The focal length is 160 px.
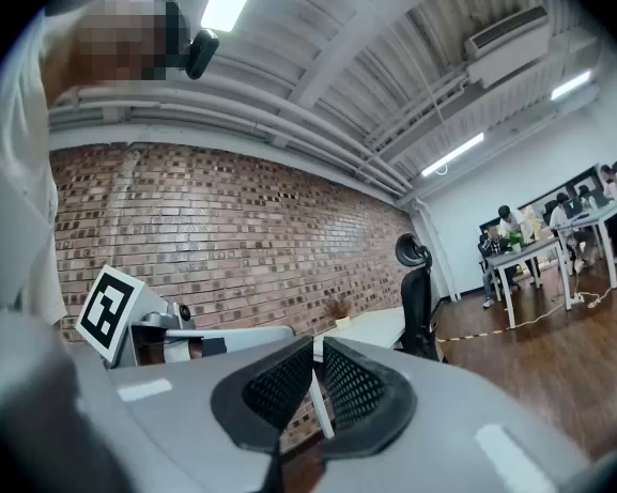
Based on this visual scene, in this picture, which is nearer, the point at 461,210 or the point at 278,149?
the point at 278,149

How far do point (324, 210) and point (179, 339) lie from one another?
1630mm

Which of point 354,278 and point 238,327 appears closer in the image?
point 238,327

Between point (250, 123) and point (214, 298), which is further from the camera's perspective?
point (250, 123)

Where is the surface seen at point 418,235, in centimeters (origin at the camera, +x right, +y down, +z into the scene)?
(265.2, -28.7, 342.5)

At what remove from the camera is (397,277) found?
2.012 metres

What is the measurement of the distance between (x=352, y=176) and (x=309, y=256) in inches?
72.50

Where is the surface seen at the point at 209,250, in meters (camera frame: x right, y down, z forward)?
(-0.587, 0.020, 0.875)

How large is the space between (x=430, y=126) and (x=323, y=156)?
1.611 m

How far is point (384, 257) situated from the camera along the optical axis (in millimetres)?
2005

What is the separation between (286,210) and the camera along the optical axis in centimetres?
134.7

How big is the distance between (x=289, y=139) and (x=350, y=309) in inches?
67.27

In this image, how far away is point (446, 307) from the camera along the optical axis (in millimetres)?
2413

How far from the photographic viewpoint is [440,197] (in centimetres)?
288.2

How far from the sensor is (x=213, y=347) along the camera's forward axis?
0.107 metres

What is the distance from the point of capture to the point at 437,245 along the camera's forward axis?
289.5cm

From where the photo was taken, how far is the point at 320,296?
3.889 ft
